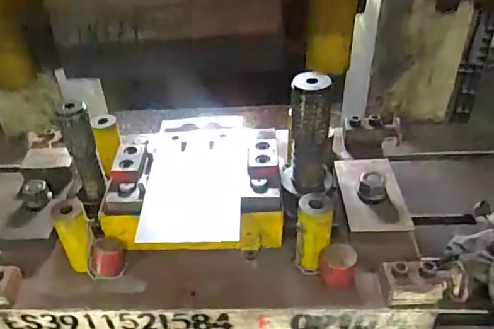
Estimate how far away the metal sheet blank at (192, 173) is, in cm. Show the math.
Endpoints: (192, 130), (191, 242)
True span: about 14.9 cm
Span in pixels = sqrt((192 - 191)^2 + (242 - 130)^2) = 112 px
Focal length: about 480 px
Distance = focal length * true span / span in pixels = 480 * 14.9 / 112 = 63.9 cm
